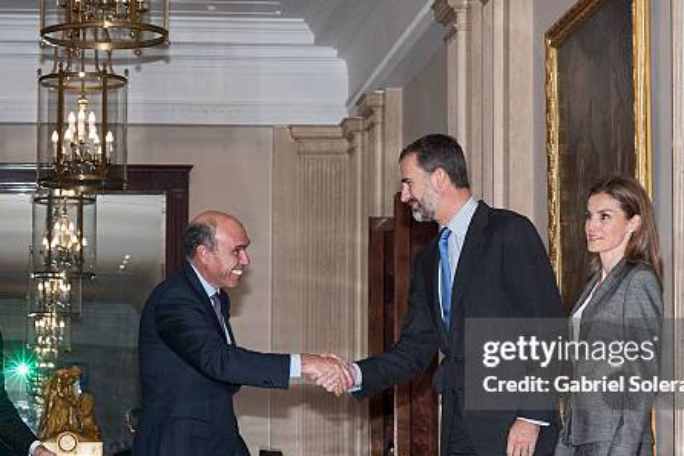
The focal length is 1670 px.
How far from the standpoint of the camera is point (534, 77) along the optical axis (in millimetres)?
7832

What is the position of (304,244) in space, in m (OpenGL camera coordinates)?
(-0.28, -0.13, -12.58)

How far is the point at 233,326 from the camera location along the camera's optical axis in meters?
12.5

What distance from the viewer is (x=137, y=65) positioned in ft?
40.5

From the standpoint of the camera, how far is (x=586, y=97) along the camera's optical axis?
669cm

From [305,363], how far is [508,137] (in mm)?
2625

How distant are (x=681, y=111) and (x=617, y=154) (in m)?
0.79

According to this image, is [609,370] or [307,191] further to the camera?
[307,191]

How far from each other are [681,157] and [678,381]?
730 millimetres

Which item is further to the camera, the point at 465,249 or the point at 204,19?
the point at 204,19

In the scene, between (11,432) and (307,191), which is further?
(307,191)

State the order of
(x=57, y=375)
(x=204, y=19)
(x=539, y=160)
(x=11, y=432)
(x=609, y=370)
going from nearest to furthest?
(x=609, y=370), (x=11, y=432), (x=539, y=160), (x=57, y=375), (x=204, y=19)

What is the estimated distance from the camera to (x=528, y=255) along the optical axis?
4836mm

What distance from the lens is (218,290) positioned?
19.0 feet

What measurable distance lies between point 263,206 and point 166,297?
7057mm

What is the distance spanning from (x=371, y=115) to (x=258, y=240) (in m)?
1.49

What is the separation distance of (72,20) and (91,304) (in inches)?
246

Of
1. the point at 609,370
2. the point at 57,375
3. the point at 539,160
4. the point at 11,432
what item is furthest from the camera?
the point at 57,375

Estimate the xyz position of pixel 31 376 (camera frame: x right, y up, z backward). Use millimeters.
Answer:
(-2214, -1061, -11935)

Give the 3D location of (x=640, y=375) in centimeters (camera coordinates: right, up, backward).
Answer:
(81, -40, -451)

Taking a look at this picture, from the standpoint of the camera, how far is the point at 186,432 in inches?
216

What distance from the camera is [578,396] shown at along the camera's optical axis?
459cm

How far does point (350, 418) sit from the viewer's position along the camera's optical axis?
40.3 feet
